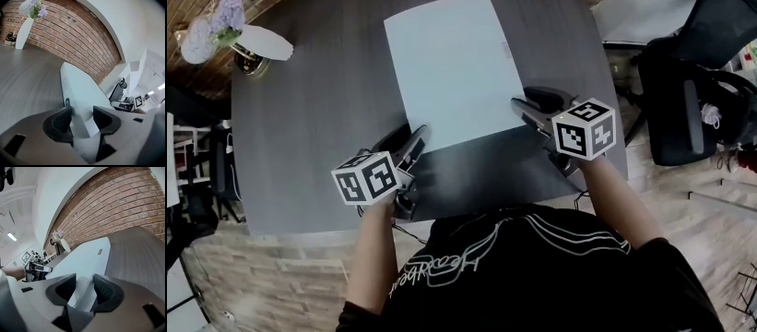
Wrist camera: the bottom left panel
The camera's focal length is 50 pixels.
Distance (the spot at (118, 239), the folder at (84, 255)) (metres):
0.325
Distance (the spot at (38, 251), the spot at (108, 229)) (metres):
4.548
Distance (the spot at (52, 269), the spot at (75, 205)) (metres):
0.802
Distance (the spot at (119, 263), the spot at (41, 253)) (metres):
4.571
camera-to-folder at (84, 255) distance (metres):
0.168
how much farther the spot at (118, 239) is than the spot at (52, 269) (metres):
0.122
farther item, the spot at (75, 205) vs the spot at (38, 251):
spot at (38, 251)
the spot at (108, 229) minus the spot at (119, 263) depth (metres):
0.356
